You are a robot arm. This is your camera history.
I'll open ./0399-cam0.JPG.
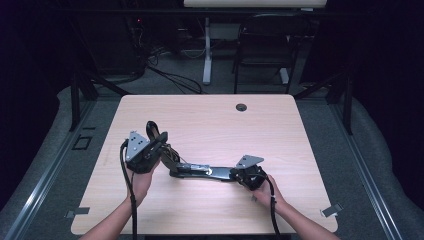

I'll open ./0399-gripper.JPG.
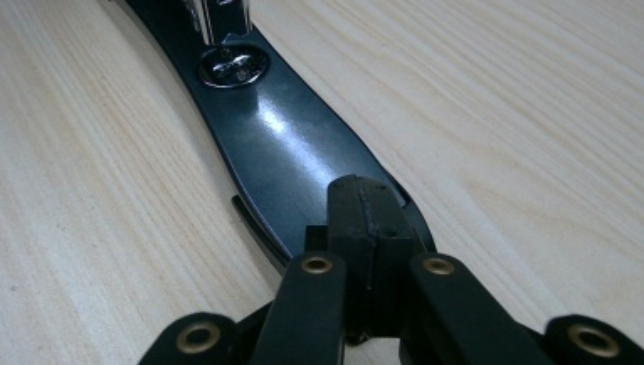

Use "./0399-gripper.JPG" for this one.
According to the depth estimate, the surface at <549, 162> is 15.1 centimetres from the camera.
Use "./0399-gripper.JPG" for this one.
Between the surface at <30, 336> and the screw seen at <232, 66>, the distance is 11.2 centimetres.
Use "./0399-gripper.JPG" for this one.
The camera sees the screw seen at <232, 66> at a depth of 14.8 centimetres.
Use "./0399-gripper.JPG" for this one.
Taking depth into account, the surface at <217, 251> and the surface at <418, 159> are 8.4 centimetres apart.
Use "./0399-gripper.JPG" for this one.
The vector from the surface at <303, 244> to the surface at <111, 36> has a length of 14.4 centimetres.
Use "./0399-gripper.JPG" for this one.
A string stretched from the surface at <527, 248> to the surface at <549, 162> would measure 4.3 centimetres.
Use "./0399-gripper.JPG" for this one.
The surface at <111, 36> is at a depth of 16.7 centimetres.
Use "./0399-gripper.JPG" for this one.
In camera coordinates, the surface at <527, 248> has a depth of 13.1 centimetres.
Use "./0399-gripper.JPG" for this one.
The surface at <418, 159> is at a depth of 14.7 centimetres.
